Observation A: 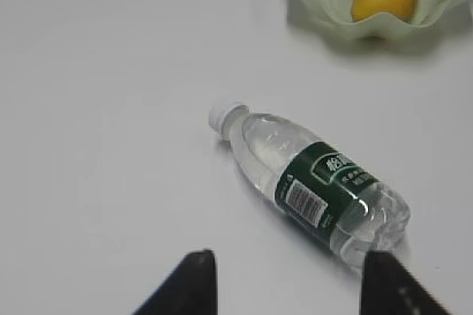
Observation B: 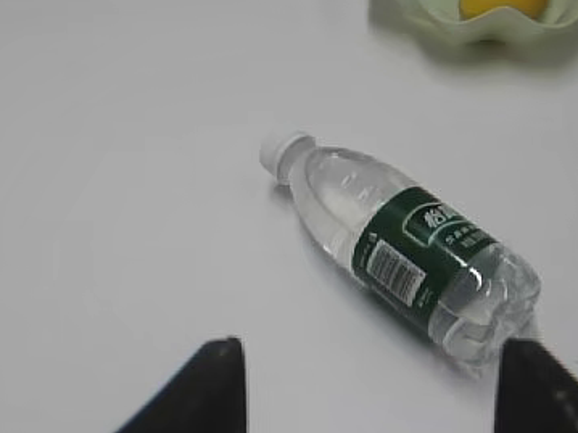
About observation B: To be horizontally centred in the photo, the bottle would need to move left.
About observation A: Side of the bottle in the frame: right.
